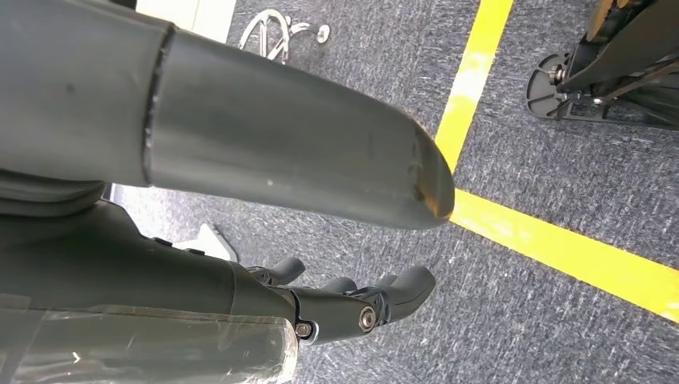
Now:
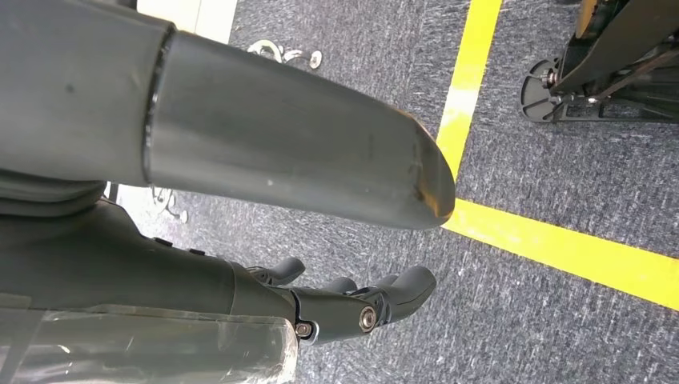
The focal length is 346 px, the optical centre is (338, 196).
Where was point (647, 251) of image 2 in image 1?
[633, 254]
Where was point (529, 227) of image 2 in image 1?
[522, 222]
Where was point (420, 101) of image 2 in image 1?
[426, 86]
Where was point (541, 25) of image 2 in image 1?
[556, 16]
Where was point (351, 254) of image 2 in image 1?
[346, 234]
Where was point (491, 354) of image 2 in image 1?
[473, 339]
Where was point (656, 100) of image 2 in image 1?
[662, 105]
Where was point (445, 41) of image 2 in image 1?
[456, 25]
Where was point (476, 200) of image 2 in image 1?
[473, 191]
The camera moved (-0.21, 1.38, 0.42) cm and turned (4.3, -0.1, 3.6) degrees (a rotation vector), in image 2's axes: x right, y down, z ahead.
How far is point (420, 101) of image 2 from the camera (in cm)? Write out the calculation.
Same point in image 1: (426, 86)
Lens distortion: small
Corrected for the turn = (426, 86) rotated by (-4.3, 0.1, -3.6) degrees = (419, 109)
Disparity in y = 109 - 101 = 8 px, too small to triangulate
Depth ≈ 69.3 cm
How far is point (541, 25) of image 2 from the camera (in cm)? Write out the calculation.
Same point in image 1: (556, 16)
Lens distortion: small
Corrected for the turn = (556, 16) rotated by (-4.3, 0.1, -3.6) degrees = (538, 35)
Disparity in y = 35 - 25 = 10 px
Pixels from centre = 35 - 196 = -161 px
Depth = (focal length * move down - pixels from centre * move ahead) / disparity = (346 * 1.38 - (-161) * 0.42) / 10 = (477.48 - (-67.62)) / 10 = 545.1 / 10 = 54.5 cm
